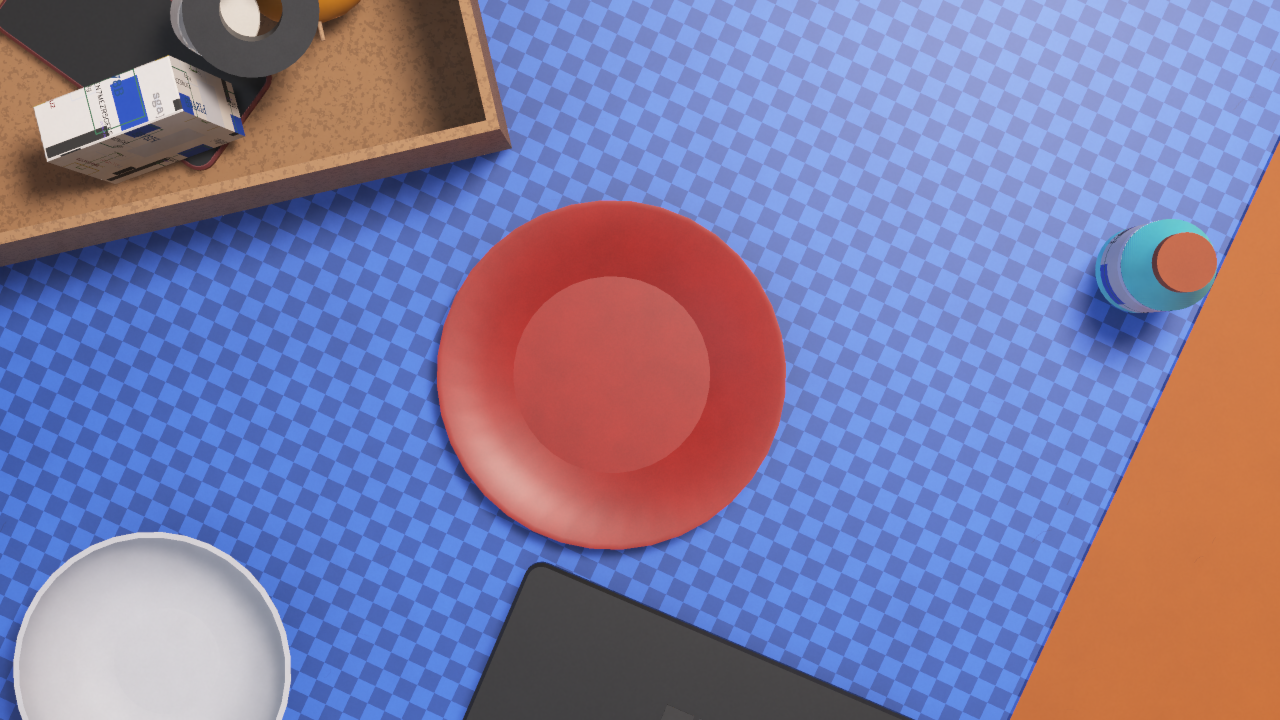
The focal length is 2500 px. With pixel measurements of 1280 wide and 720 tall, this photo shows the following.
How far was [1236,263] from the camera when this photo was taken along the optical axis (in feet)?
6.915

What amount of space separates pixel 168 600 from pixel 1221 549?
1055 millimetres

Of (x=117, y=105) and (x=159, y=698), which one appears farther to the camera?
(x=159, y=698)

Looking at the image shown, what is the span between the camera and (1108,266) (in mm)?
1331

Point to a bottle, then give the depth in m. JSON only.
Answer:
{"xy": [1156, 267], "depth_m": 1.250}

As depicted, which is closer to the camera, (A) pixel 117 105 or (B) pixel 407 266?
(A) pixel 117 105

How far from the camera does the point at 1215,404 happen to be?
6.916 ft

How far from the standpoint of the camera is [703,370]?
1366 millimetres

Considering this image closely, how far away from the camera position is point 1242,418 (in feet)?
6.916

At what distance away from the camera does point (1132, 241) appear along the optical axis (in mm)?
1284

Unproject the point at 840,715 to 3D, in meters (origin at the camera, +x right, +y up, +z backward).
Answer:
(0.109, -0.193, -1.358)

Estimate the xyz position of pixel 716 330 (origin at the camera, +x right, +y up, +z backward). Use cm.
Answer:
(4.2, 1.6, -136.2)

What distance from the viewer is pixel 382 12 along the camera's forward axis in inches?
53.79

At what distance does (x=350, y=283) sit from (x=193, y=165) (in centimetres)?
10.6

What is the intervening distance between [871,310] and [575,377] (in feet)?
0.546

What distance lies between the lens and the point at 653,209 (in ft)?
4.439

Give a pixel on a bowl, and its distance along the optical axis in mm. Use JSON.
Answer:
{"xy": [152, 637], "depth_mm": 1366}

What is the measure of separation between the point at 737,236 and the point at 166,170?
0.315m
